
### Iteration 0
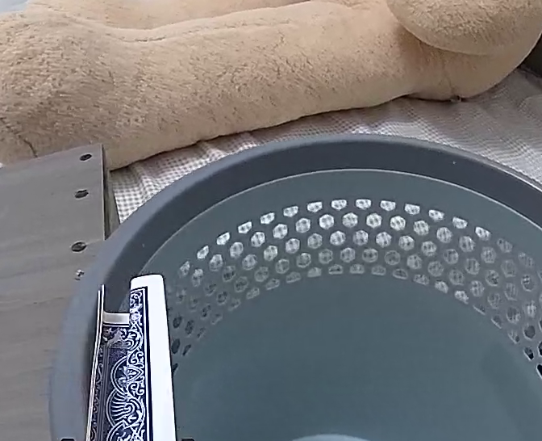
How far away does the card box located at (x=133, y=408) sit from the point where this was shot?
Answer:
Approx. 12.0 centimetres
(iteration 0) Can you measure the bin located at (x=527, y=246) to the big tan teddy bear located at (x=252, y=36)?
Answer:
Approx. 35.7 centimetres

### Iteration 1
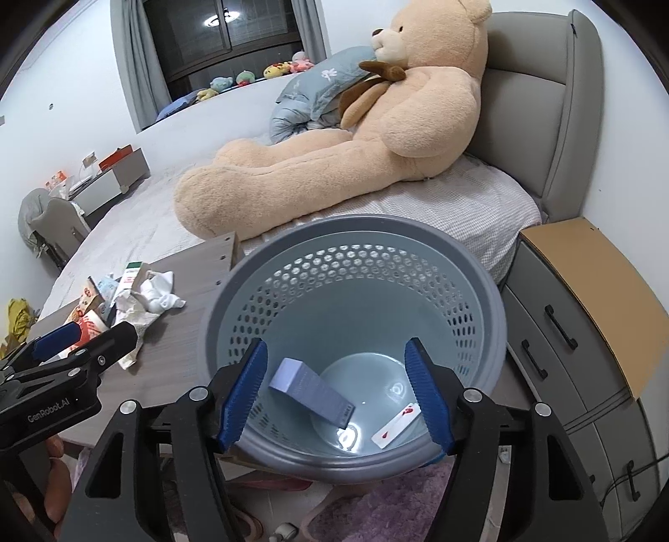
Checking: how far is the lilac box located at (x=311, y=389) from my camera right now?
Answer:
Approx. 30.4 centimetres
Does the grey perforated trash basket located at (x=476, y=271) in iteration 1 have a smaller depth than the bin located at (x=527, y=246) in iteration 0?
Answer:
Yep
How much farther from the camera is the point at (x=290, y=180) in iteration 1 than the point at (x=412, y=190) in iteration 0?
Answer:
21.8 centimetres
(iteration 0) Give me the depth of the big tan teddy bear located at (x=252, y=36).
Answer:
Approx. 50.4 centimetres
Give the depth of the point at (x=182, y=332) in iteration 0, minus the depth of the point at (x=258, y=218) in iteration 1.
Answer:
-23.8 centimetres
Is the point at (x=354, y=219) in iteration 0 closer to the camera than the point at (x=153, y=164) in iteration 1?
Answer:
Yep
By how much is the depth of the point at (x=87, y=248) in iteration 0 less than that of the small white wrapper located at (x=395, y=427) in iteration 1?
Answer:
9.4 centimetres
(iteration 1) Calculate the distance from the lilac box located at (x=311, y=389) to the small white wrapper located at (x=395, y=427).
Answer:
Approx. 14.7 centimetres
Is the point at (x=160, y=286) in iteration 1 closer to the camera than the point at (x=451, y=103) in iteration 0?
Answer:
Yep
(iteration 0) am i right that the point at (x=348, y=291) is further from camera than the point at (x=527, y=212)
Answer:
Yep
